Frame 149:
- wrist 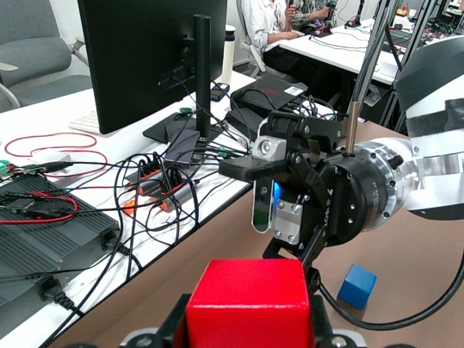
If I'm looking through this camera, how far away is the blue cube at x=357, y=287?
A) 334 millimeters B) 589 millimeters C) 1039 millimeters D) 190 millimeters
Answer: B
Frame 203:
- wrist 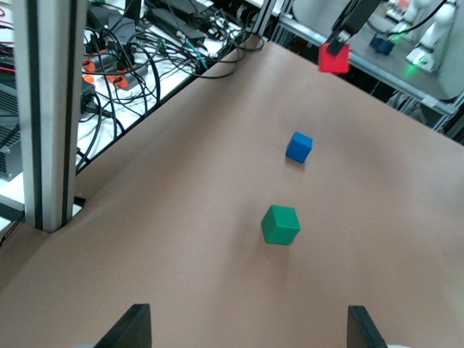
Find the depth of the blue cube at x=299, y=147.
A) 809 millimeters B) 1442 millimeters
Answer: A
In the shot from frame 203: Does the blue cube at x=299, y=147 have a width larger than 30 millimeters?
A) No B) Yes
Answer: B
